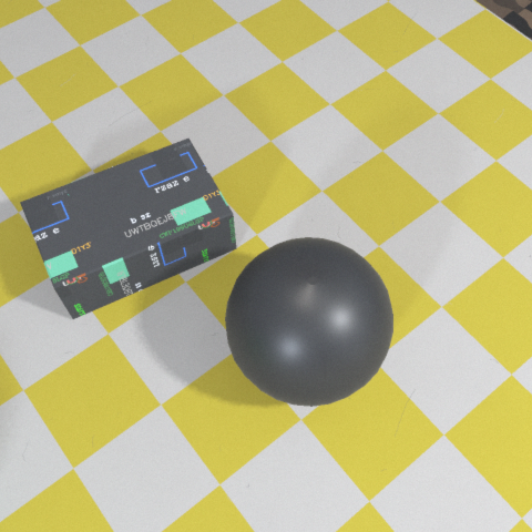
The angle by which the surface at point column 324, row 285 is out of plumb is 81°.
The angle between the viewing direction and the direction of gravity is 30°.
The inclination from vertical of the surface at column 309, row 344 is 53°.
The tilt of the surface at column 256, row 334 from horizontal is 50°.
